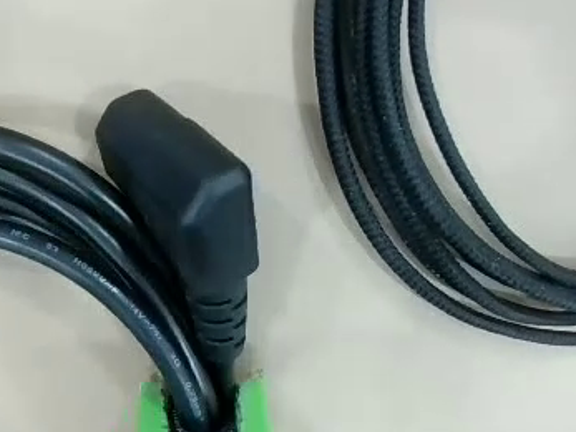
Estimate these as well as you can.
The length of the angled black plug is about 4.9 cm.
Measured from the camera, the braided coil at pixel (366, 148) is 13.1 cm away.
In the real scene, the braided coil at pixel (366, 148) and the plug coil at pixel (150, 313) are separated by 6.0 cm, point to point.
The plug coil at pixel (150, 313) sits 12.7 cm from the camera.
